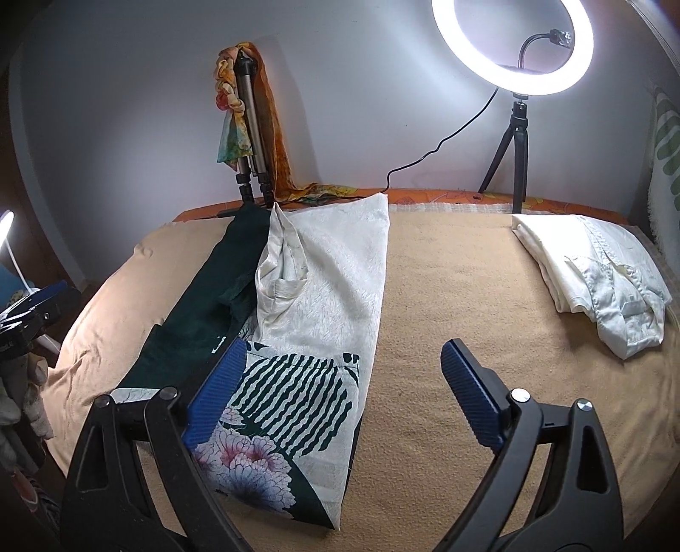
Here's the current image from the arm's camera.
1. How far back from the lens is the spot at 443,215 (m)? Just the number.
0.382
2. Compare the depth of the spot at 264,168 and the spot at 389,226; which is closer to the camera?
spot at 389,226
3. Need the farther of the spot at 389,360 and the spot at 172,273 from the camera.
spot at 172,273
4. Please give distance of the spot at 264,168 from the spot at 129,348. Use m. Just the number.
0.390
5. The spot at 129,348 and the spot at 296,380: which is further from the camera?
spot at 129,348
